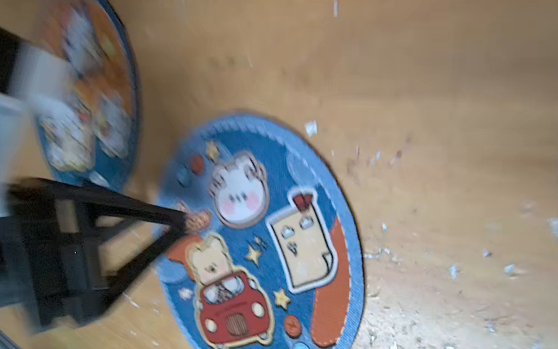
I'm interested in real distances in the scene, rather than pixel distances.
straight-line distance pixel (324, 262) to pixel (110, 16): 236 mm.
camera depth of pixel (400, 124): 186 mm.
closest between pixel (275, 12) and pixel (34, 149): Pixel (275, 12).
depth reading for pixel (461, 127): 172 mm.
pixel (309, 6) distance from lens: 207 mm.
true distance pixel (34, 149) to pixel (275, 12): 315 mm.
pixel (110, 16) camera range: 295 mm.
